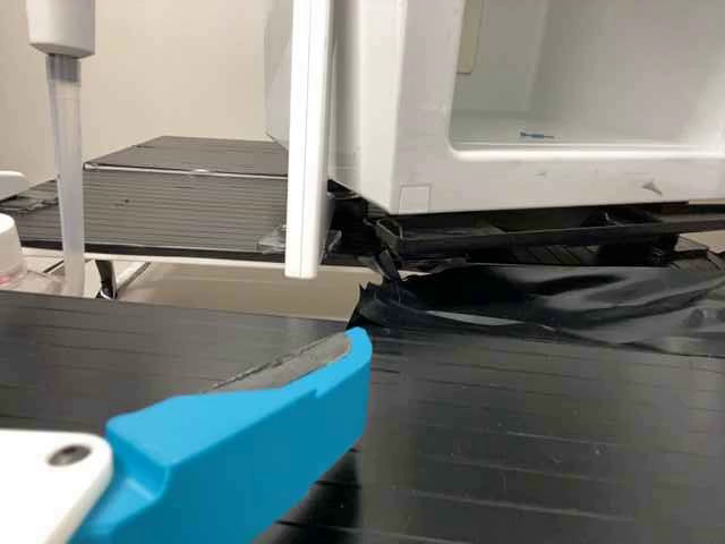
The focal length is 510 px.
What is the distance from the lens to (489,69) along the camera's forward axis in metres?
0.547
